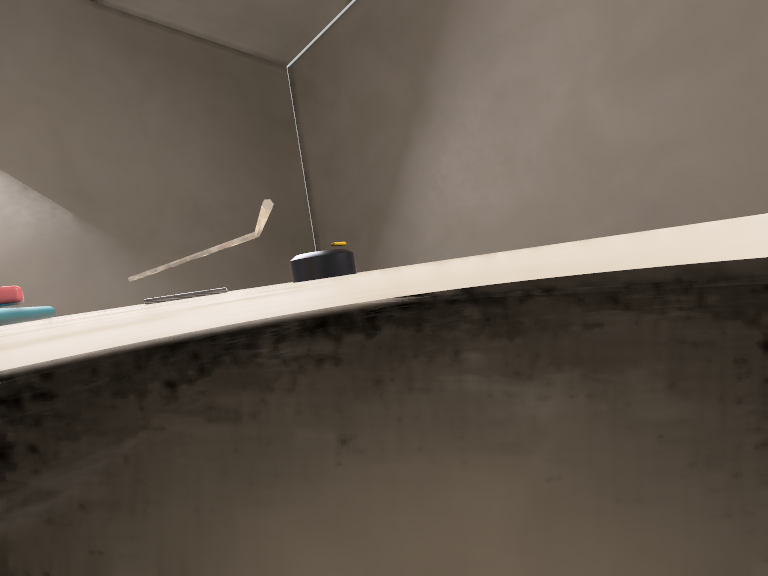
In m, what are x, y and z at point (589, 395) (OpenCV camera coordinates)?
(0.075, 0.039, 0.129)

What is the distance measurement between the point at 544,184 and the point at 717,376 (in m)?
1.808

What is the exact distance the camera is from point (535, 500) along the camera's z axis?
80mm

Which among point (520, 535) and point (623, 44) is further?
point (623, 44)

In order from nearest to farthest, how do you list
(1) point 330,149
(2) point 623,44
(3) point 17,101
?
(2) point 623,44
(3) point 17,101
(1) point 330,149

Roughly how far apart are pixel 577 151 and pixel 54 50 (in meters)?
2.825

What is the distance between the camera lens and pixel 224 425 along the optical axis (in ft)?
0.497

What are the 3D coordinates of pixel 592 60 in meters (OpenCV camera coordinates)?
(0.895, -0.976, 1.516)

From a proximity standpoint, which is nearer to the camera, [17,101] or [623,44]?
[623,44]

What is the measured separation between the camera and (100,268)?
2.048 metres

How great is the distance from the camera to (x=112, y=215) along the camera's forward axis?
2103mm

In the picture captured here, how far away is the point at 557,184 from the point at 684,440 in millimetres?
1835

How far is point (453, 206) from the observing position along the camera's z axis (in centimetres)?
209.5

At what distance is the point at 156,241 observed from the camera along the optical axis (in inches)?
88.74

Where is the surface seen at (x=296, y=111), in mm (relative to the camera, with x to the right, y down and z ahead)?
(-752, -1517, 3038)

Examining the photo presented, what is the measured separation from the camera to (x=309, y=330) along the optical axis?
1.290ft

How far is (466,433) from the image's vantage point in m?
0.114

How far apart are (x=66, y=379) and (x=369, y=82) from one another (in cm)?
257.9

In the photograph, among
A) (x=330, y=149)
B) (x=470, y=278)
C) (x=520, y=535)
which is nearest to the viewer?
(x=470, y=278)

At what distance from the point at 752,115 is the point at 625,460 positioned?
177.6cm

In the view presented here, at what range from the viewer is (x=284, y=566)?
72 mm

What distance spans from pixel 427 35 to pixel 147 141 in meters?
1.851

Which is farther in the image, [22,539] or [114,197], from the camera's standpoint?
[114,197]
